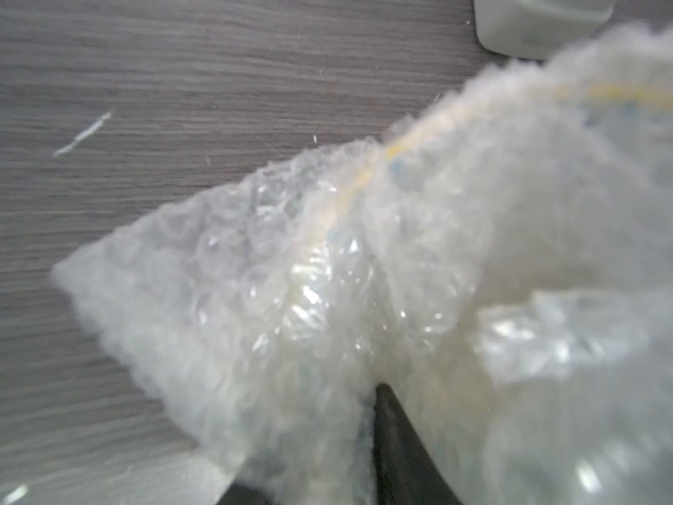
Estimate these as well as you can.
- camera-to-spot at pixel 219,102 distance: 10.3 cm.
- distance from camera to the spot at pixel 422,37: 12.4 cm.
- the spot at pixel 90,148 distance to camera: 9.4 cm.
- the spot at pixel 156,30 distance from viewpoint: 9.8 cm.
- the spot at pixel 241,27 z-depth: 10.5 cm.
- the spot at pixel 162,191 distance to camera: 9.9 cm.
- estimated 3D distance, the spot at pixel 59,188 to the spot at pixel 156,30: 6.2 cm.
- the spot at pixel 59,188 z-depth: 9.2 cm.
